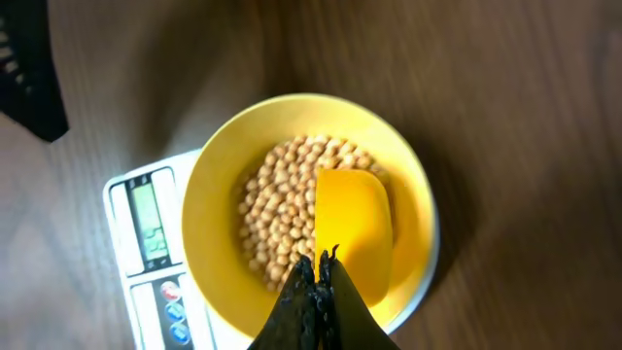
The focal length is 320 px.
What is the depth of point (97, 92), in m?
0.25
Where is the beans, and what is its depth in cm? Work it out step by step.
Pixel: (283, 195)
Edge pixels: (244, 257), (348, 140)
Apparent size = sqrt((348 - 244)^2 + (257 - 140)^2) = 157 px
Actual size: about 9.2 cm
Distance = focal length * actual size / apparent size = 320 * 9.2 / 157 = 18.8 cm
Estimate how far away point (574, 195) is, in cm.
21.4
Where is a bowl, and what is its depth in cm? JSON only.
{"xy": [219, 165], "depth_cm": 17.0}
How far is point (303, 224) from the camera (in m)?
0.18
